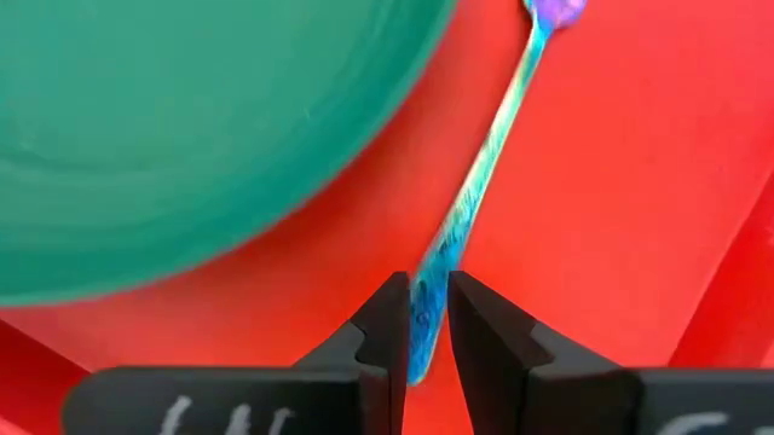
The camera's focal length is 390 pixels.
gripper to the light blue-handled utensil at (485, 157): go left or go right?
right
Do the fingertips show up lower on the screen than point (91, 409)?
no
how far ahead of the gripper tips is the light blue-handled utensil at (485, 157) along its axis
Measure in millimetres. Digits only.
41
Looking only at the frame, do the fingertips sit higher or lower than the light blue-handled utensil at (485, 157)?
lower
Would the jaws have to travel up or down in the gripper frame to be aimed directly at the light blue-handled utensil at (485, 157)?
up
